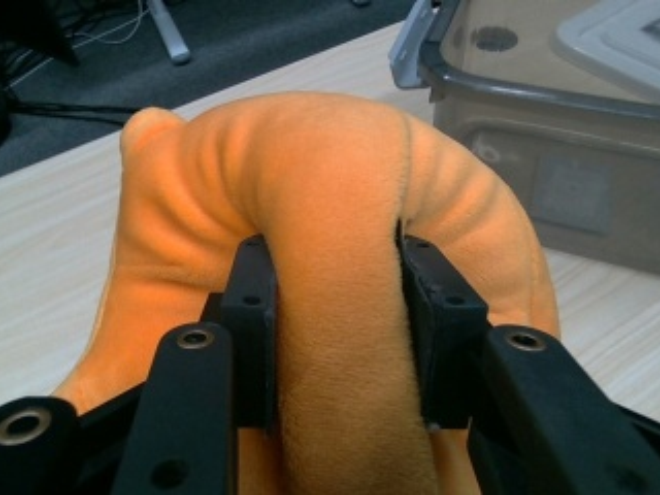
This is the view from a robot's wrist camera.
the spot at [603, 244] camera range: 0.323 m.
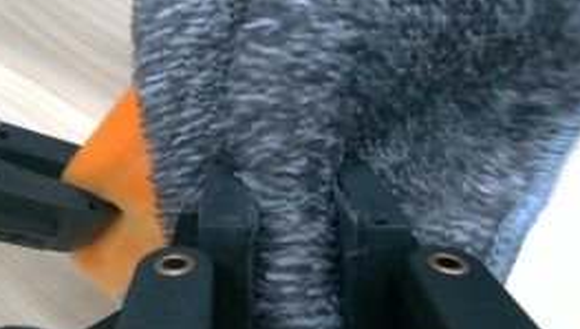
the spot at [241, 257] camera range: 0.075 m.
